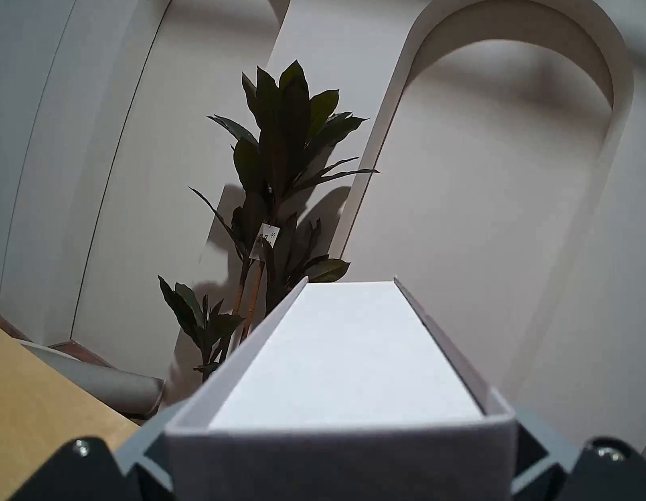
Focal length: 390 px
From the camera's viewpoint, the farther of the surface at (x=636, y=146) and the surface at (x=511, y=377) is the surface at (x=511, y=377).
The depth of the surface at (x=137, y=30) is 1.78 m.
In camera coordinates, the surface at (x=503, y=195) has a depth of 1.41 m.
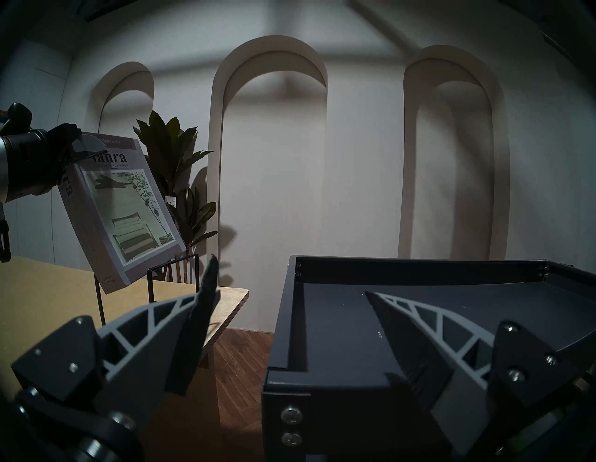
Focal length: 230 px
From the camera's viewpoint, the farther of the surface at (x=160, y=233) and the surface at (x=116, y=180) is the surface at (x=160, y=233).
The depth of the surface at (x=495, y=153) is 1.44 m.
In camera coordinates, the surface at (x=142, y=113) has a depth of 1.72 m.
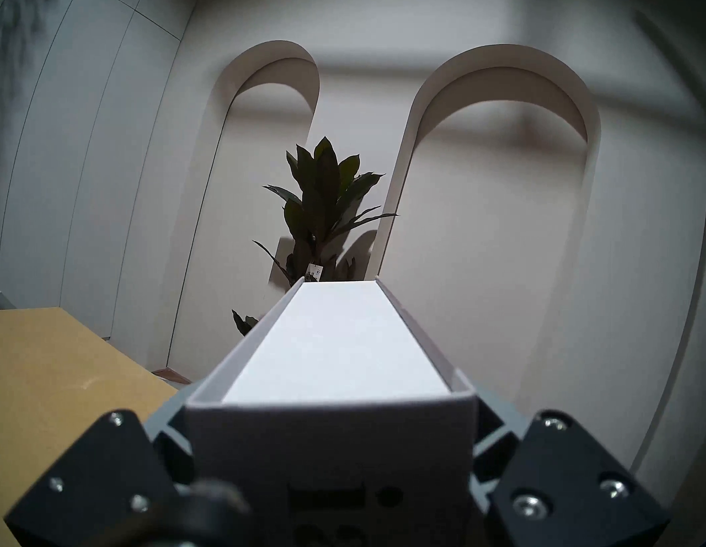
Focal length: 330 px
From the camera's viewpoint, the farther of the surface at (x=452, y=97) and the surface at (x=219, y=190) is the surface at (x=219, y=190).
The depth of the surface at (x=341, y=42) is 1.55 m.
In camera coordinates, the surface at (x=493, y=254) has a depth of 1.45 m.
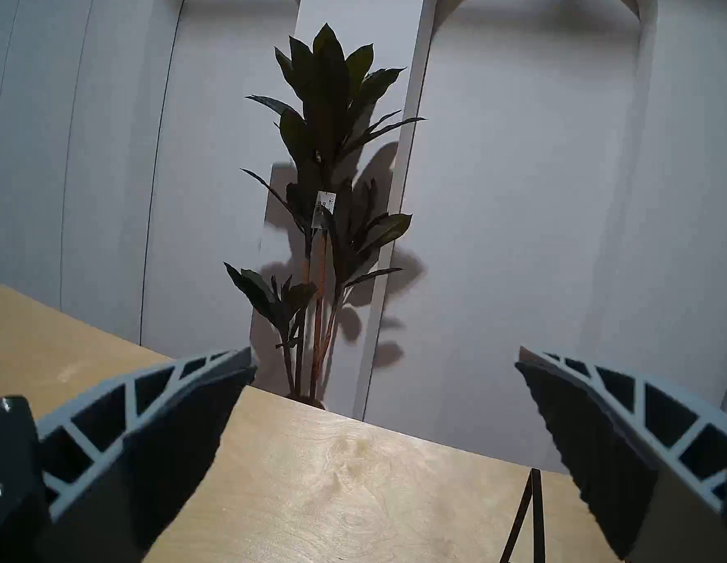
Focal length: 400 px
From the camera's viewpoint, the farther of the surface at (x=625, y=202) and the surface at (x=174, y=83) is the surface at (x=174, y=83).
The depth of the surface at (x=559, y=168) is 1.38 m.
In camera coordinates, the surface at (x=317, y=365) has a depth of 1.54 m.
